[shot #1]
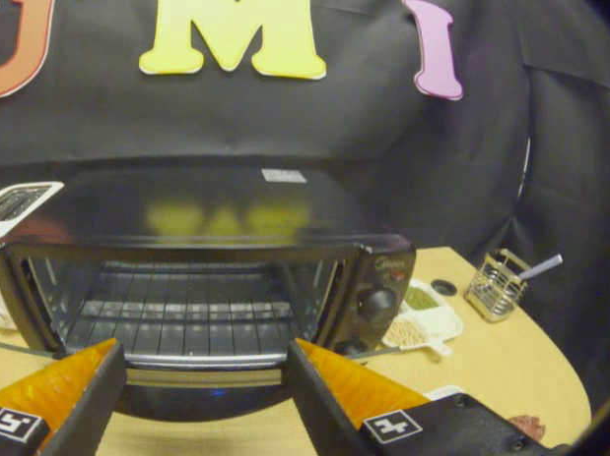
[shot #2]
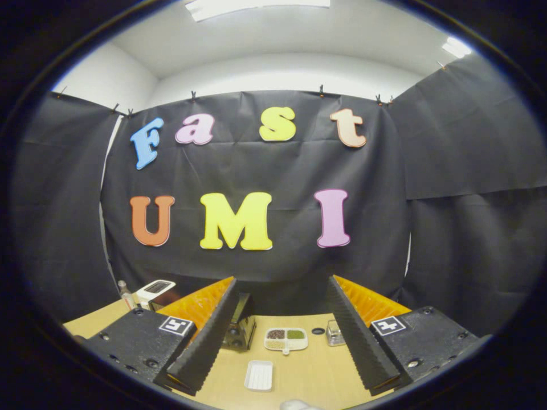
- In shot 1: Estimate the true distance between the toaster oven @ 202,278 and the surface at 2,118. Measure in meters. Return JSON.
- {"value_m": 0.50}
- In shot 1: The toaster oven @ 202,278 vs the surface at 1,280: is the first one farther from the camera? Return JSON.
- {"value": true}
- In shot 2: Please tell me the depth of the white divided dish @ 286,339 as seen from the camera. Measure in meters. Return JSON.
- {"value_m": 0.48}
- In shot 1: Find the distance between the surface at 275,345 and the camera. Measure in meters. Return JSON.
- {"value_m": 0.30}
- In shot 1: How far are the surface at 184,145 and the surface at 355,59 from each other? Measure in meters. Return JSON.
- {"value_m": 0.40}
